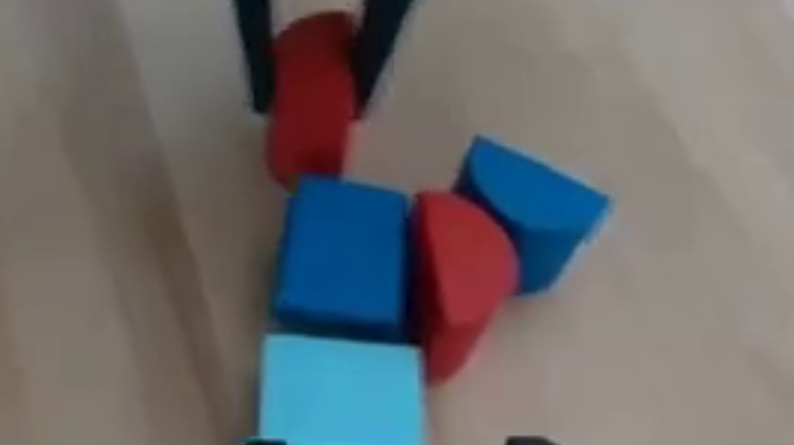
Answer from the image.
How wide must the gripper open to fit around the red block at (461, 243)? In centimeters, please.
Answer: 2.3 centimeters.
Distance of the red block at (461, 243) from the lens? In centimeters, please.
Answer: 22.8 centimeters.
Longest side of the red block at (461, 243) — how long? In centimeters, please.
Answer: 3.7 centimeters.
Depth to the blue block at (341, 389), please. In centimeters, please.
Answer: 21.6 centimeters.
